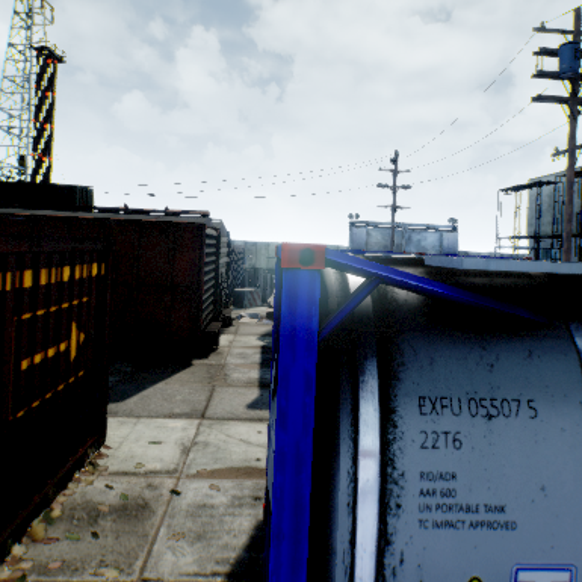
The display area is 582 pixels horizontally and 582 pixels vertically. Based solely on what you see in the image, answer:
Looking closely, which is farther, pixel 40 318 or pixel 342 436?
pixel 40 318

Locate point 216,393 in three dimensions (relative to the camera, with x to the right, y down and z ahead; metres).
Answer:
(-1.48, 2.03, 9.95)

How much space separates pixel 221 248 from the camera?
16.3 m

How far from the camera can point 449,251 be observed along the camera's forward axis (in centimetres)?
5110

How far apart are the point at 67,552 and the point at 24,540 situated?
18.5 inches

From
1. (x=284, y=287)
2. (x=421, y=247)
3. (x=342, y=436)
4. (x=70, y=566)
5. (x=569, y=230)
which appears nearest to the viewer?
(x=284, y=287)

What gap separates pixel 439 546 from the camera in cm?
270

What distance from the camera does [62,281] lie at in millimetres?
5559

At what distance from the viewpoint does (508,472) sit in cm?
270

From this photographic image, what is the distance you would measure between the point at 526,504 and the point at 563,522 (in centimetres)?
22

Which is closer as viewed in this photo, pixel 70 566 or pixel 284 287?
pixel 284 287

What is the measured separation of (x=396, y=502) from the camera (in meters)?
2.67

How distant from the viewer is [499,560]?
8.95ft

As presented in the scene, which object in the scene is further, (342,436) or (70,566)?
(70,566)

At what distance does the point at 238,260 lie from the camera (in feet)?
92.0

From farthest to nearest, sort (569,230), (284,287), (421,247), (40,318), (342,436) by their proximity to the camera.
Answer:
1. (421,247)
2. (569,230)
3. (40,318)
4. (342,436)
5. (284,287)

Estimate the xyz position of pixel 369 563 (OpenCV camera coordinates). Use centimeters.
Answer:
(42, 143, 270)

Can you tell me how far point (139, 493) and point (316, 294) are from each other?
464 cm

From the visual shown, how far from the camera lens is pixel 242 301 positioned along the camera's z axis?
75.8ft

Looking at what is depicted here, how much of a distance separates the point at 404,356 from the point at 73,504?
4705 mm

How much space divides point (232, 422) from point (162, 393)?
206 centimetres

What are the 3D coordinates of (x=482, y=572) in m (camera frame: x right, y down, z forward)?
(1.03, 1.49, 2.73)

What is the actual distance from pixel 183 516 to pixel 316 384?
11.8 feet
